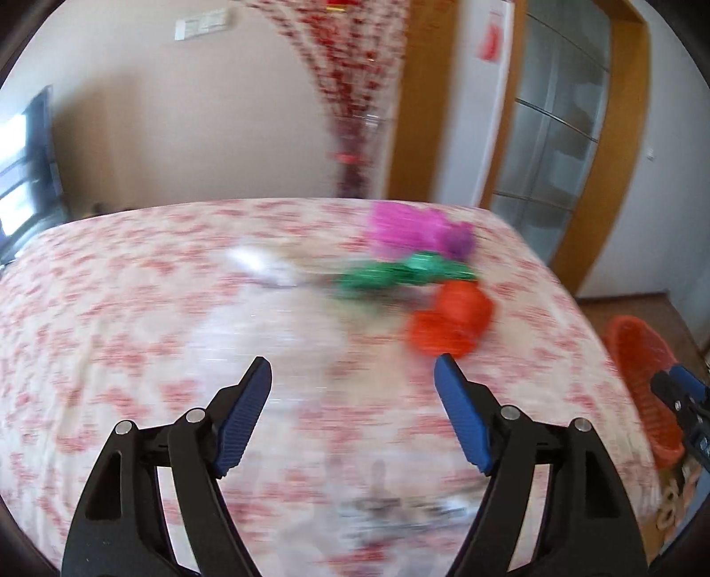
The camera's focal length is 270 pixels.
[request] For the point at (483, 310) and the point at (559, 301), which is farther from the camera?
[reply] point at (559, 301)
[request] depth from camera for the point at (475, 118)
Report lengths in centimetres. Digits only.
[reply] 71.4
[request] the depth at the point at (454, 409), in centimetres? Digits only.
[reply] 9.2
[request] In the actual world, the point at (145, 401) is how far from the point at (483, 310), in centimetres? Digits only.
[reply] 29.3
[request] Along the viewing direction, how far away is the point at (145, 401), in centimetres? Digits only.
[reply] 15.8
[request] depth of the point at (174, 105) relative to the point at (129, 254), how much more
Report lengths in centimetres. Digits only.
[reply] 28.1
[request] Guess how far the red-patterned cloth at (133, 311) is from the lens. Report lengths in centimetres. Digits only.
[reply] 22.3
